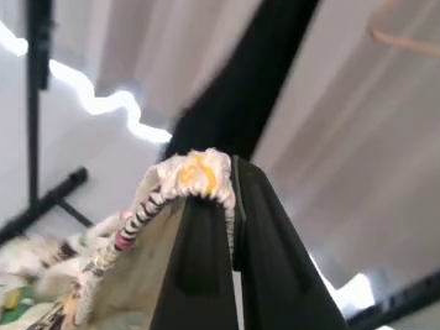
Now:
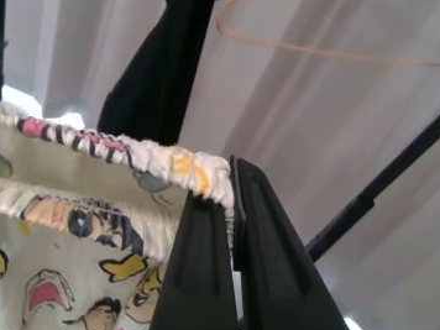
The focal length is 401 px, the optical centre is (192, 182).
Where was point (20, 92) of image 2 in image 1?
[70, 68]
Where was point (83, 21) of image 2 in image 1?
out of view
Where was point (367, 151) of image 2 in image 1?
out of view
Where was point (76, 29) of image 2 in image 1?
[133, 2]
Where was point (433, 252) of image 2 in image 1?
out of view
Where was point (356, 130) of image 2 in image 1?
out of view
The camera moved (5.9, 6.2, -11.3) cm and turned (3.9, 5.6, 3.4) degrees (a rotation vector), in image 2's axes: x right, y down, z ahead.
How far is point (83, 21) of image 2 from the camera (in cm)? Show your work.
Match in image 1: out of view, so can't triangulate
Estimated depth ≈ 117.2 cm
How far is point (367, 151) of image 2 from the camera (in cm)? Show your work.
Match in image 1: out of view, so can't triangulate
Estimated depth ≈ 97.4 cm
